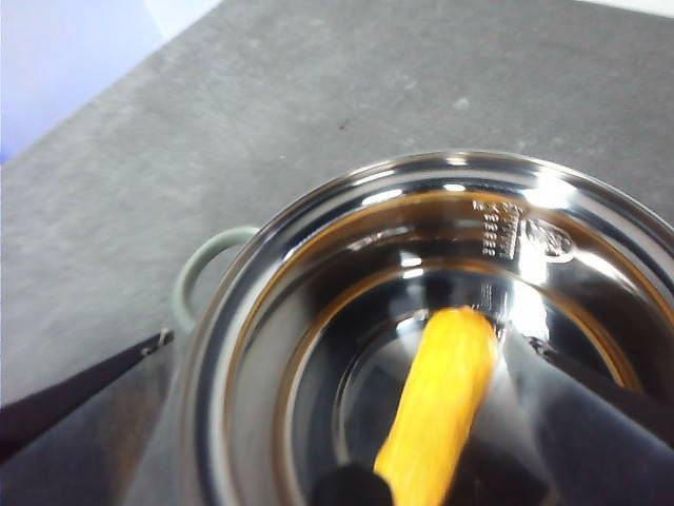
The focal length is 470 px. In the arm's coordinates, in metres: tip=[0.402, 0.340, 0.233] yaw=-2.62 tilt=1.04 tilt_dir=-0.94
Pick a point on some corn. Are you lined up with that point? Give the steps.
Corn: pixel (440, 406)
Spot straight below the gripper: (387, 462)
Error right in the image ≈ 0.029 m
Error up in the image ≈ 0.024 m
Image right, in the arm's axes = (cos(yaw), sin(yaw)) = (cos(-2.62), sin(-2.62)) = (-0.867, -0.498)
Image up, in the arm's axes = (-sin(yaw), cos(yaw)) = (0.498, -0.867)
Move = error right · image right + error up · image up = 0.029 · (-0.867, -0.498) + 0.024 · (0.498, -0.867) = (-0.013, -0.035) m
Goal = tip + move = (0.402, 0.340) + (-0.013, -0.035) = (0.389, 0.305) m
Length of the move = √((-0.013)² + (-0.035)²) = 0.037 m
Lined up (within 0.02 m)? 0.037 ≥ 0.02, so no
